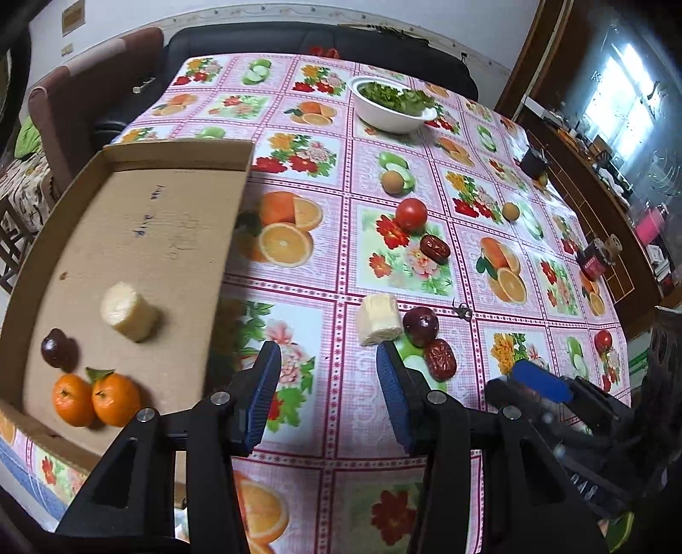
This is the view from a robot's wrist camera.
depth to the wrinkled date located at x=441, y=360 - 0.170 m
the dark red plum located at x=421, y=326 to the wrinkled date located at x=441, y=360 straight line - 0.030 m
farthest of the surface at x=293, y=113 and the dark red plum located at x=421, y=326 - the surface at x=293, y=113
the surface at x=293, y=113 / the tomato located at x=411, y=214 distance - 0.262 m
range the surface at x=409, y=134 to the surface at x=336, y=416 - 0.414 m
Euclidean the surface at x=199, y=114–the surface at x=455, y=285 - 0.419 m
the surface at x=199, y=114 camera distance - 0.311 m
